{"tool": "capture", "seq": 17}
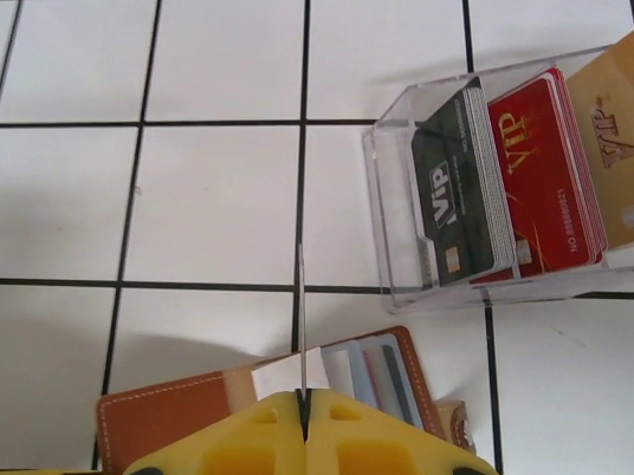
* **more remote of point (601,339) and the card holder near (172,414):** point (601,339)
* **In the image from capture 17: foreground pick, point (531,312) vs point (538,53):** point (531,312)
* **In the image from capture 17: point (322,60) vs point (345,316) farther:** point (322,60)
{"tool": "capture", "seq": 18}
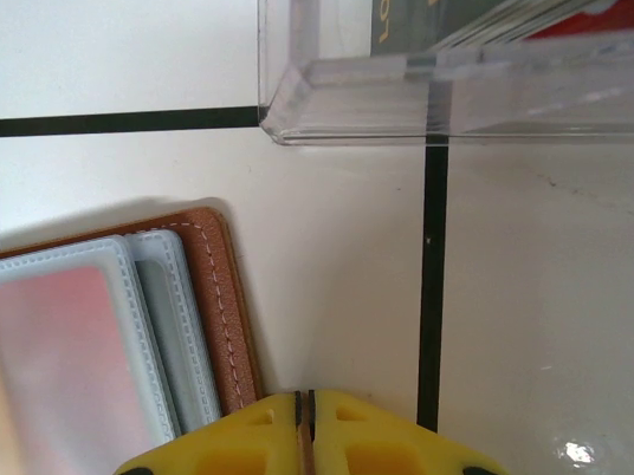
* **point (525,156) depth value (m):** 0.081
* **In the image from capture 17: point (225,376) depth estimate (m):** 0.216
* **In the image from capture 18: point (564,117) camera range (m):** 0.076
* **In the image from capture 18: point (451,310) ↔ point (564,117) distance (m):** 0.037
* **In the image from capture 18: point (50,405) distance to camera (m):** 0.098
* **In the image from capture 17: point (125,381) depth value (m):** 0.239
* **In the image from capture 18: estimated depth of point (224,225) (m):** 0.092
